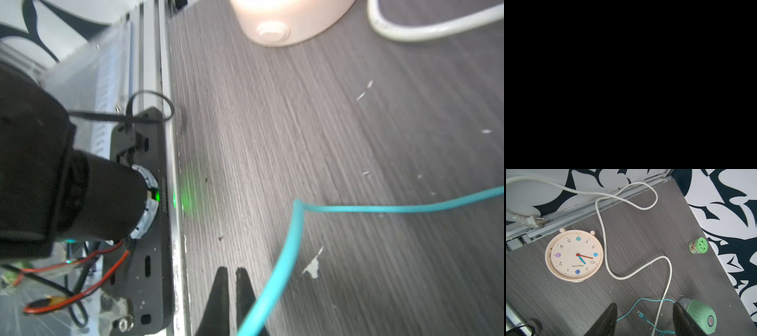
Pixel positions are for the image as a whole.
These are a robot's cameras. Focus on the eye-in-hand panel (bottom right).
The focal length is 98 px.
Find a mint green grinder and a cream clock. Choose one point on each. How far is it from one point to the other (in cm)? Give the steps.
Mint green grinder: at (701, 317), depth: about 29.6 cm
Cream clock: at (574, 255), depth: about 24.2 cm
Gap in the image plane: about 38.7 cm
Depth gap = 29.6 - 24.2 = 5.4 cm
Total distance = sqrt(gap in the image plane^2 + depth gap^2) = sqrt(38.7^2 + 5.4^2) = 39.1 cm
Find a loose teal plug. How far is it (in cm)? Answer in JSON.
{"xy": [641, 315], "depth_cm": 31.2}
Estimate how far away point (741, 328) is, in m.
0.544
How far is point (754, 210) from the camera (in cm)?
39.1
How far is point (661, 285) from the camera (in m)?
0.372
